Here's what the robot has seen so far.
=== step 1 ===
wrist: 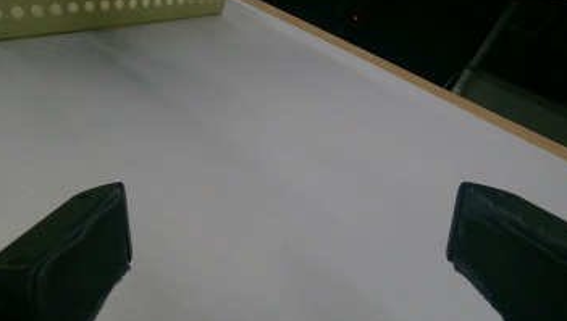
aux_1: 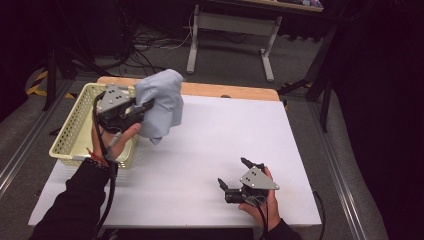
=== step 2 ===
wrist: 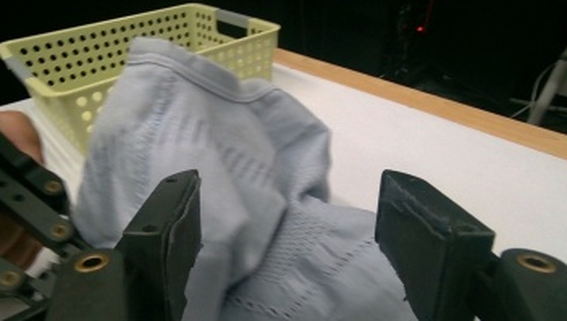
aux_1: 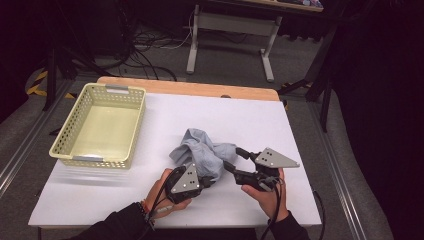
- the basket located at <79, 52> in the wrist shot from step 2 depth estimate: 46cm
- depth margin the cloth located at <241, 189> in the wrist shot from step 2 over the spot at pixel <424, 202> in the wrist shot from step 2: 9cm
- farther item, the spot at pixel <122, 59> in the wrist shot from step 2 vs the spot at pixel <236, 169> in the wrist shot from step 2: the spot at pixel <122, 59> in the wrist shot from step 2
